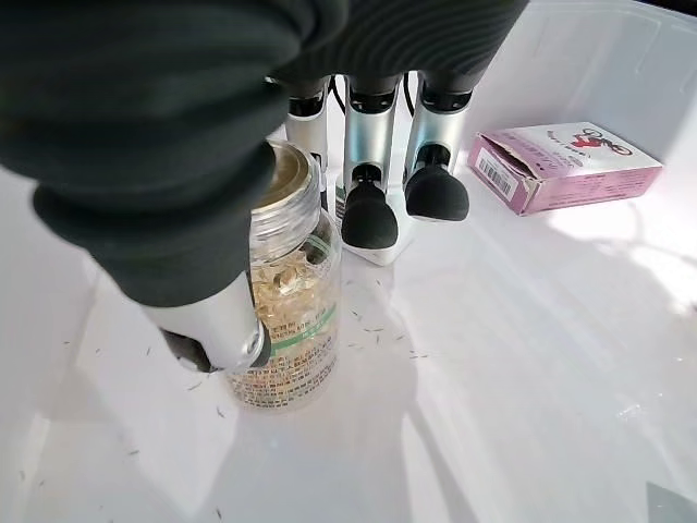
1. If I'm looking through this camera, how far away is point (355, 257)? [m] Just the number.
0.203
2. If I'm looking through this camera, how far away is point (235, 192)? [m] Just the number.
0.051
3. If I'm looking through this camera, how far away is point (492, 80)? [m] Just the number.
0.243
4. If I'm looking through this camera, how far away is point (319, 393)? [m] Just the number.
0.147
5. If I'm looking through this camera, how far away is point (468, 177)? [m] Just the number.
0.261
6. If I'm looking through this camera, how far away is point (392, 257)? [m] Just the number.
0.199
